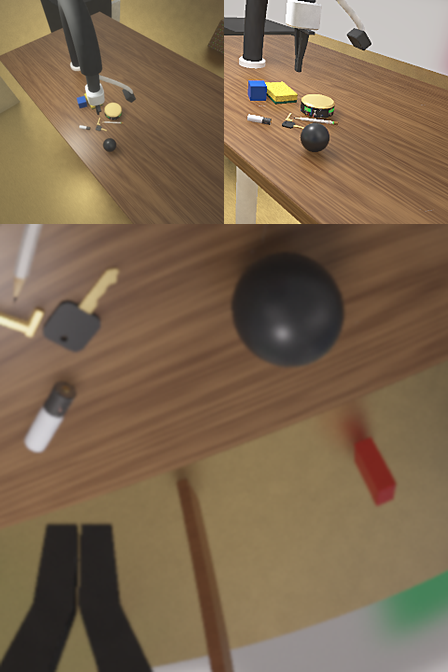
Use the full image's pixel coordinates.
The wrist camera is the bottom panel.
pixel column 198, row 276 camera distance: 207 mm
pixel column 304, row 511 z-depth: 2137 mm
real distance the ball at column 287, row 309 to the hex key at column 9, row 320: 135 mm
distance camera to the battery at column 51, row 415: 231 mm
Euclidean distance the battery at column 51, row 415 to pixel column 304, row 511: 2003 mm
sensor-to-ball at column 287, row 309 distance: 176 mm
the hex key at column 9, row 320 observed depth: 187 mm
